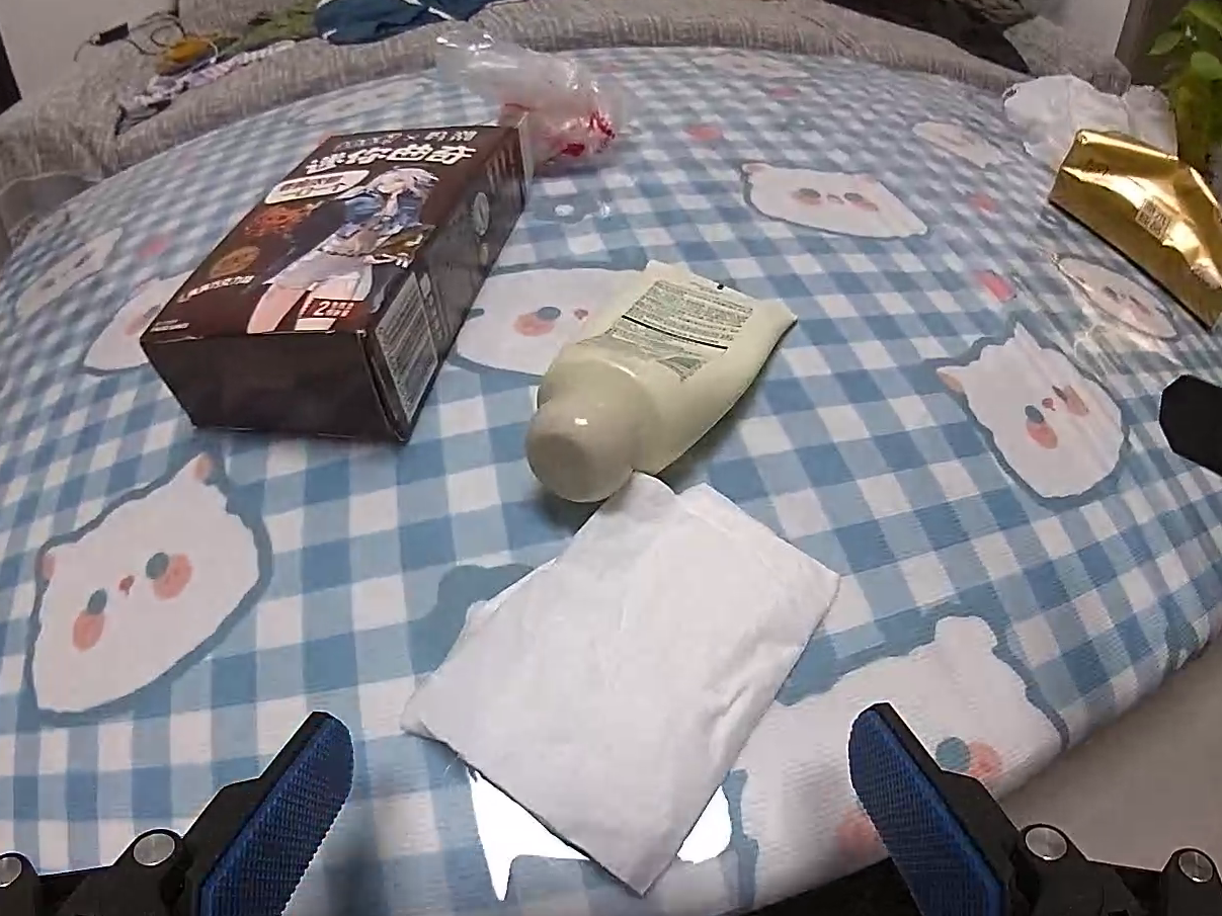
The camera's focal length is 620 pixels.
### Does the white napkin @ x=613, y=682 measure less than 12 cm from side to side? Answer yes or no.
yes

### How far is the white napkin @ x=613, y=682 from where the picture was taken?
13.1 cm.

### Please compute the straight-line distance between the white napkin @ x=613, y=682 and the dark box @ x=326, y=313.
About 12.1 cm apart.

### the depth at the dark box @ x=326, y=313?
I'd estimate 14.8 cm.

